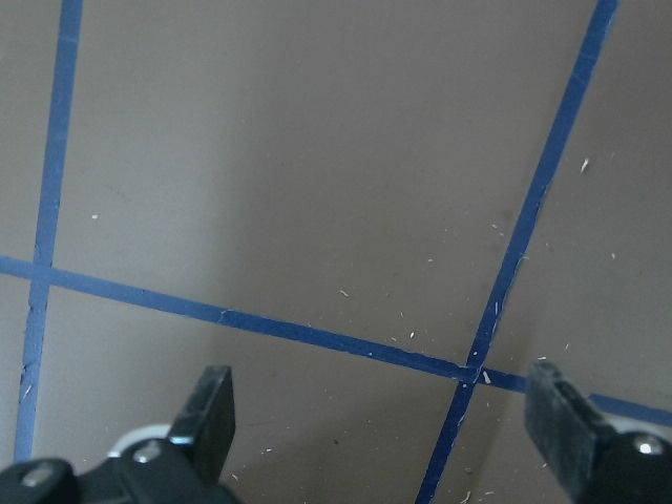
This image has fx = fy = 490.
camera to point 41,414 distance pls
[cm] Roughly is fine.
about 28 cm

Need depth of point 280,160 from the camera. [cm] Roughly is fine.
about 25 cm

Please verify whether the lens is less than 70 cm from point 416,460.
yes

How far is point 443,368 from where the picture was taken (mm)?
about 274 mm

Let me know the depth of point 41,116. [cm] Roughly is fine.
about 24 cm

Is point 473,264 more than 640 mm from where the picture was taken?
no

